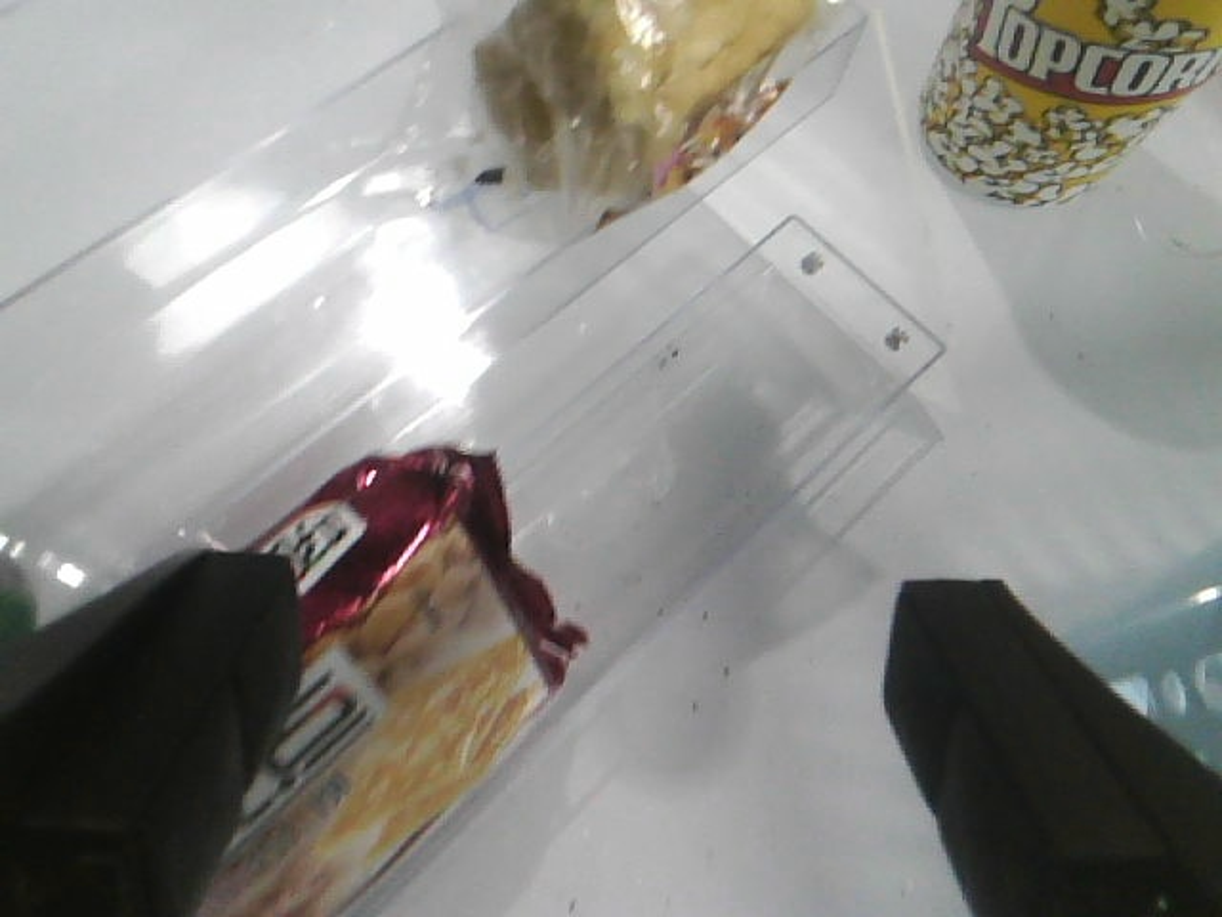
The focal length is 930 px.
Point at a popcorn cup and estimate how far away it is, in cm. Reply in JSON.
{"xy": [1045, 90], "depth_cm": 35.1}
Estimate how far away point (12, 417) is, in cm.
34.7
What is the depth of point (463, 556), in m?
0.22
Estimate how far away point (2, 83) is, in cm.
40.5
